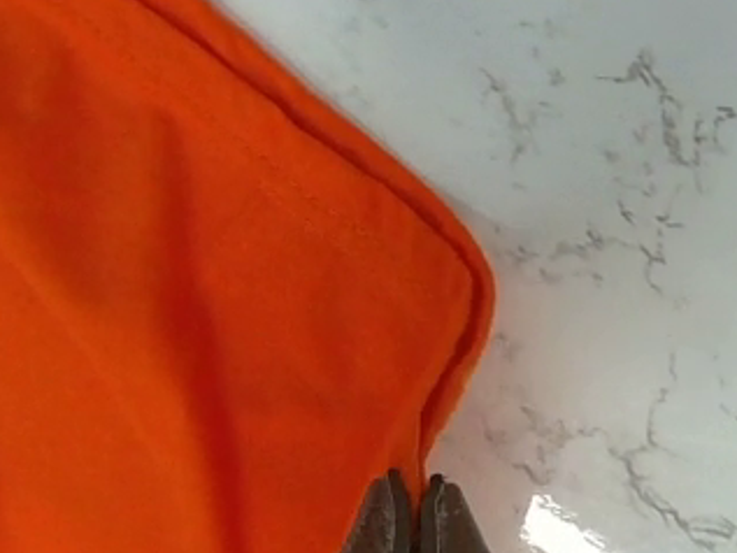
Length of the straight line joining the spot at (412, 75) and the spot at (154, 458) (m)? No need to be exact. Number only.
0.12
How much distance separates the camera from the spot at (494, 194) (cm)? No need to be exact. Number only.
20
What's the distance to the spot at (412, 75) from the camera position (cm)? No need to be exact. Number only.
20
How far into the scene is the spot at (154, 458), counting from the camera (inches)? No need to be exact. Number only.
9
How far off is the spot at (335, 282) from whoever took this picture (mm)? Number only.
210
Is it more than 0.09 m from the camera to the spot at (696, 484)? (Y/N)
Y
